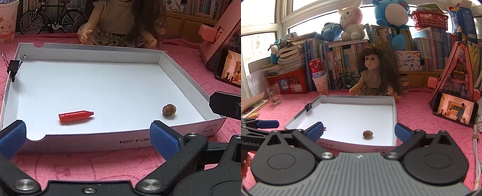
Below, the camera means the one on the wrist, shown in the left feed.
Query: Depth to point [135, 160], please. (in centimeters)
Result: I'd say 24.6 centimeters.
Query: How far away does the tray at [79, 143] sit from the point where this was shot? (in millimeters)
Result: The depth is 223 millimeters.
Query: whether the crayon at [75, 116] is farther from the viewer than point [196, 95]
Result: no
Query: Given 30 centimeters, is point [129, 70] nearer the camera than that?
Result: no
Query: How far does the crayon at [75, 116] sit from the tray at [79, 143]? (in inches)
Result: Somewhere around 2.1 inches.
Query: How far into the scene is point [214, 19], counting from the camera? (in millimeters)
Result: Around 714 millimeters.
